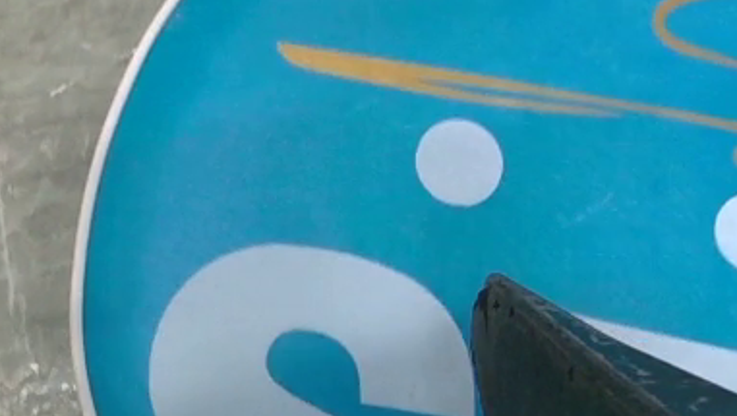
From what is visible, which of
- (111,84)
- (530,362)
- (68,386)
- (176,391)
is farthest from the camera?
(111,84)

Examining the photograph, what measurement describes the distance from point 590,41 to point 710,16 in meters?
0.033

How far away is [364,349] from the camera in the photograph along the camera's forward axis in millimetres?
189

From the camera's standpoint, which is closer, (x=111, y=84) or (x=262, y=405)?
(x=262, y=405)

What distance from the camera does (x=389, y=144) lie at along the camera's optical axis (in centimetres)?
20.1

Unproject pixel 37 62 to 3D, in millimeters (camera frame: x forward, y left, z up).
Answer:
(224, 93, 41)

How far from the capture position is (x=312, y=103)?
201mm

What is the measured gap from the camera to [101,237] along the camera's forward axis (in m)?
0.187

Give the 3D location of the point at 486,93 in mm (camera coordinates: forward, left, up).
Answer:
(208, -28, 28)

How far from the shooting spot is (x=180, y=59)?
0.200 meters

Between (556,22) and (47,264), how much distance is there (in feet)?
0.473

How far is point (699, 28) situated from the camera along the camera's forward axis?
0.221 m

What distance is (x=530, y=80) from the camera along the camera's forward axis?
0.691 ft

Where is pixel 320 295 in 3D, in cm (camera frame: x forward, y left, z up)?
(19.1, 1.2, -2.0)

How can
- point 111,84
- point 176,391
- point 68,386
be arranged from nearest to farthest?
point 176,391, point 68,386, point 111,84

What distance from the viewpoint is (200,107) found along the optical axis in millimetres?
197

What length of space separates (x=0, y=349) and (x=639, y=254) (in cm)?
15.8

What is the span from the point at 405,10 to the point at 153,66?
0.064m

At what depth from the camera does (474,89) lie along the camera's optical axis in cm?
20.8

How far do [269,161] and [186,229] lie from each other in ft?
0.083

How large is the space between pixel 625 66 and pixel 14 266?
164 mm

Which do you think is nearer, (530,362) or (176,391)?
(530,362)

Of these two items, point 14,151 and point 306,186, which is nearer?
point 306,186
